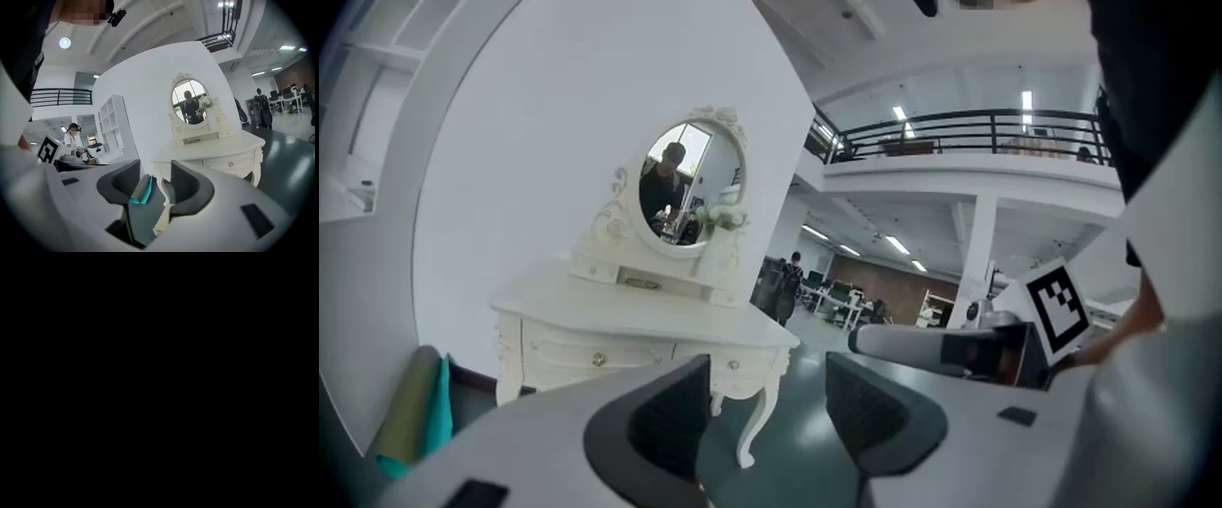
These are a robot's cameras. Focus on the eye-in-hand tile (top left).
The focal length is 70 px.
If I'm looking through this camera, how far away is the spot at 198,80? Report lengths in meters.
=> Around 0.713 m.
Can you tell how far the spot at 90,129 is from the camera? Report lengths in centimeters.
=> Somewhere near 380.8 cm.
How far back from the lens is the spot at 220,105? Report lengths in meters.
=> Somewhere near 0.642 m.
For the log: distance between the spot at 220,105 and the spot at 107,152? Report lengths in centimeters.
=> approx 250.6 cm
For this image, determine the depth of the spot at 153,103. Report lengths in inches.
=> Depth: 42.0 in.
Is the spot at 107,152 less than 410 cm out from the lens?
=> Yes.
